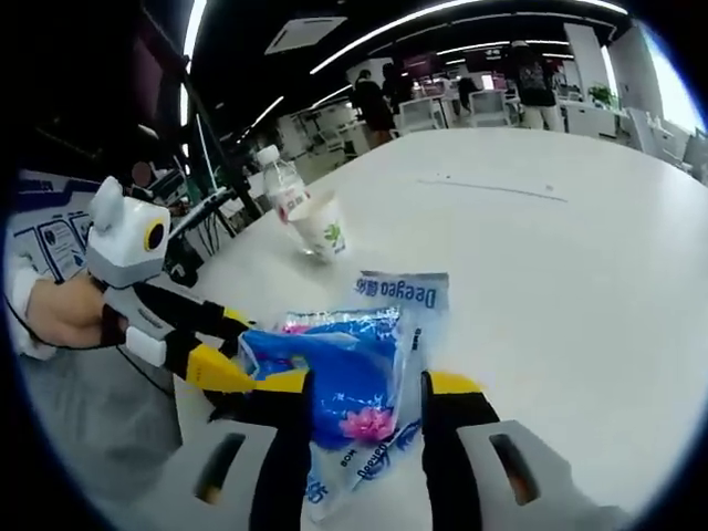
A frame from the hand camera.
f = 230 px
Q1. Which one is less deep in the scene, the spot at pixel (243, 260) or the spot at pixel (386, 371)?
A1. spot at pixel (386, 371)

Q2. please estimate depth for the spot at pixel (362, 260)
In centimetres, please. Number only.
A2. 30.0

Q3. Need depth of the spot at pixel (537, 320) from the camera. In centimetres, please. Number only.
A3. 15.1

